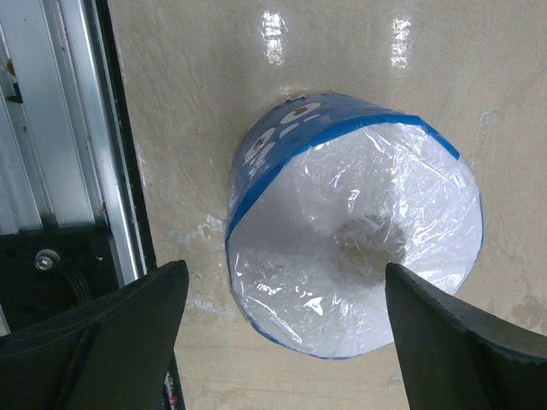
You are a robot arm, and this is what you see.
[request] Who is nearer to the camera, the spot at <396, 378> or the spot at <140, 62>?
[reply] For the spot at <396, 378> versus the spot at <140, 62>, closer to the camera is the spot at <140, 62>.
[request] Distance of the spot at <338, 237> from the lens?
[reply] From the viewpoint of this photo, the spot at <338, 237> is 143 mm away.
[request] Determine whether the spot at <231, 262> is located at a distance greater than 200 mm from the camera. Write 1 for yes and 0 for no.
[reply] 0
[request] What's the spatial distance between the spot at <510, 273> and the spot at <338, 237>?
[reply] The 3D distance between the spot at <510, 273> and the spot at <338, 237> comes to 232 mm.
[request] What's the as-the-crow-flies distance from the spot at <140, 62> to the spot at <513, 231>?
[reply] Straight-line distance, the spot at <140, 62> to the spot at <513, 231>: 289 mm.
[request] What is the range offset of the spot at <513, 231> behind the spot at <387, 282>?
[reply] The spot at <513, 231> sits deeper in the scene than the spot at <387, 282>, by 139 mm.
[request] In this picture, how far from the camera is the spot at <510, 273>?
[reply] The spot at <510, 273> lies at roughly 291 mm from the camera.
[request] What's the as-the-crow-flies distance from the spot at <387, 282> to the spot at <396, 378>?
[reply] The spot at <387, 282> and the spot at <396, 378> sit about 231 mm from each other.
